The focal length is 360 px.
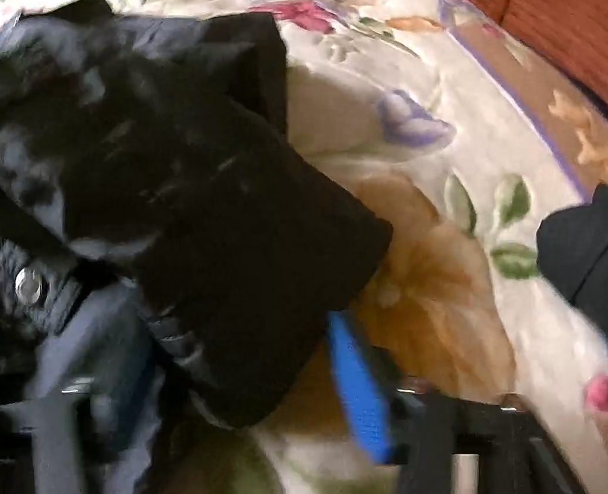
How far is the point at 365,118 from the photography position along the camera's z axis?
216 mm

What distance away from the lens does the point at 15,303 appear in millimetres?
96

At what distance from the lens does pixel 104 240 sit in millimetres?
76

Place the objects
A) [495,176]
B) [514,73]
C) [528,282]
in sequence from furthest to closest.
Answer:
[514,73] → [495,176] → [528,282]

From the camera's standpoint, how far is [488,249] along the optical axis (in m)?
0.169

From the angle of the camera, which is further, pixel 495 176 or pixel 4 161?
pixel 495 176

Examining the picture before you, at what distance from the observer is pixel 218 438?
4.09 inches

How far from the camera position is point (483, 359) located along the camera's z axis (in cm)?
13.1

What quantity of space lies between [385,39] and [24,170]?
34.8cm

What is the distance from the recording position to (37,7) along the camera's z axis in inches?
12.20

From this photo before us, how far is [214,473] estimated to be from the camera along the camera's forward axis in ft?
0.317

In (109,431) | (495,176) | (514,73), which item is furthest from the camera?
(514,73)

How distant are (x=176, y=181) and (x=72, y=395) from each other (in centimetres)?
5.8

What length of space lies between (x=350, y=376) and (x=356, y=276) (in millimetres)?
40

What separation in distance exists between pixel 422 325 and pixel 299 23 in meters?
0.307

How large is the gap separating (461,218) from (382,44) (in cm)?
21.9

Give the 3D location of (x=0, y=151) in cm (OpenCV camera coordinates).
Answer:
(-7.6, -2.3, 6.5)

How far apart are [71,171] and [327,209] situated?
7.7cm

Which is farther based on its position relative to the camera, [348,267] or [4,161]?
[348,267]

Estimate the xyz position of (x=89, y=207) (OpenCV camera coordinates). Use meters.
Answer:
(-0.050, -0.009, 0.073)

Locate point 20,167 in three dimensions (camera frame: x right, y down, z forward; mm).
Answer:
(-68, -19, 66)

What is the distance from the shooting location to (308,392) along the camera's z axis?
0.118 meters
